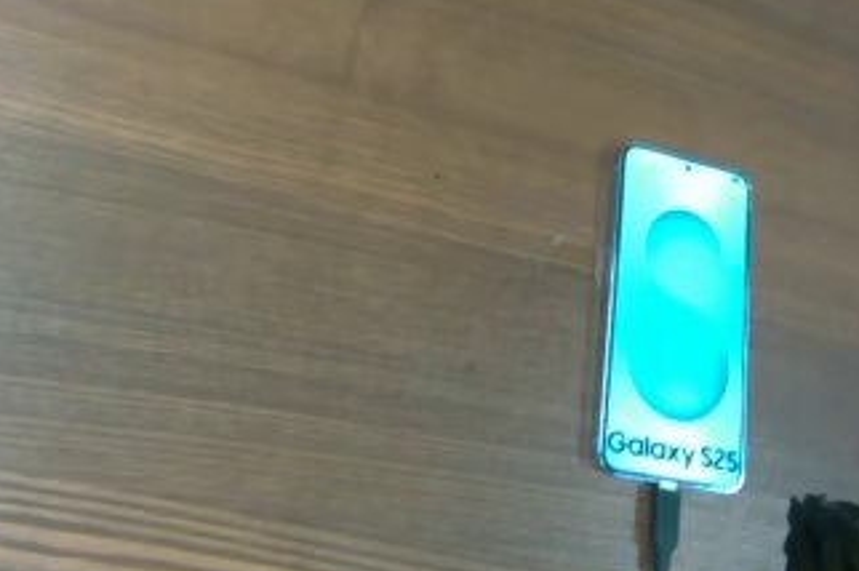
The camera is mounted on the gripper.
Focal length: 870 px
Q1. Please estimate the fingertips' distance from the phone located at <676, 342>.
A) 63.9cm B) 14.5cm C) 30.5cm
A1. C

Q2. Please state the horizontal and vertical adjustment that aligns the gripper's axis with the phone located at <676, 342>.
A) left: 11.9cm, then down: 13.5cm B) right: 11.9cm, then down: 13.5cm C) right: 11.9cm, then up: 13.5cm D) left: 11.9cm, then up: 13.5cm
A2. B

